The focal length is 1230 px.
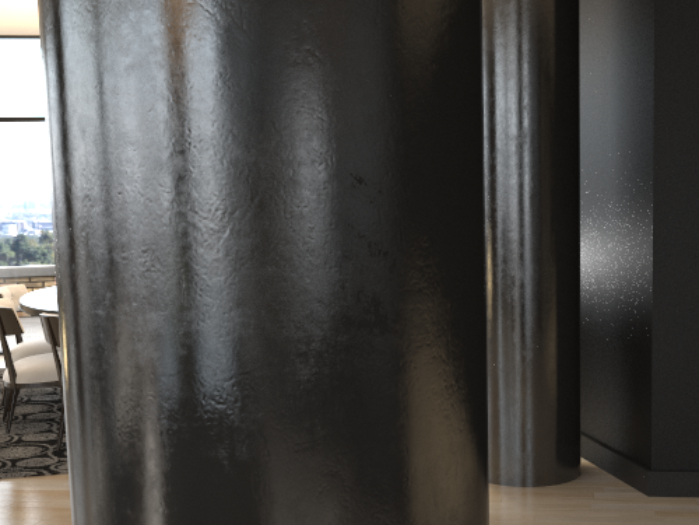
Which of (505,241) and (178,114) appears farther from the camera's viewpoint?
(505,241)

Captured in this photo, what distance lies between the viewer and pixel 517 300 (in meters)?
5.95

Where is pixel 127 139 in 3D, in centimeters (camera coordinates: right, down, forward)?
(-36, -20, 206)

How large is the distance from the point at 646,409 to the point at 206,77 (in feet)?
13.9

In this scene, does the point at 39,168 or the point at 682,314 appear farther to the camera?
the point at 39,168

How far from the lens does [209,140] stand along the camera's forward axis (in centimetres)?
205

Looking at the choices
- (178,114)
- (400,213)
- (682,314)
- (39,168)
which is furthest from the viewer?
(39,168)

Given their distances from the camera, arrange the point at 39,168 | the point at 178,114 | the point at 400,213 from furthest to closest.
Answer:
1. the point at 39,168
2. the point at 400,213
3. the point at 178,114

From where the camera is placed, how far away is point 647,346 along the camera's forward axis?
577cm

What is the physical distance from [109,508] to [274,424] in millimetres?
323

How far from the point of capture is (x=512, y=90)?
5874 mm

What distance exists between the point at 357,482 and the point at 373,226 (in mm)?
454

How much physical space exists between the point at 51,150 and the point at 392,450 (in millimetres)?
793

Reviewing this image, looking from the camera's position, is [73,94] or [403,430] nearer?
[73,94]

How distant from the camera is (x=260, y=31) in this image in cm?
206

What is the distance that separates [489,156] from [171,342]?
4.06 metres

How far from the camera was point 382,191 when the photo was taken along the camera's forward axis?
85.7 inches

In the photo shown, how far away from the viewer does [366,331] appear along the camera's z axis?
2170mm

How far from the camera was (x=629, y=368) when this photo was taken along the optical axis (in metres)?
5.98

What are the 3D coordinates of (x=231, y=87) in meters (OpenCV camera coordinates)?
(-0.19, -0.28, 2.05)

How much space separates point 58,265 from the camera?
219 cm

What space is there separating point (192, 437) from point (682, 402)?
4.09 metres

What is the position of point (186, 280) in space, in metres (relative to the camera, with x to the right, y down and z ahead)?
(-0.27, 0.03, 2.06)
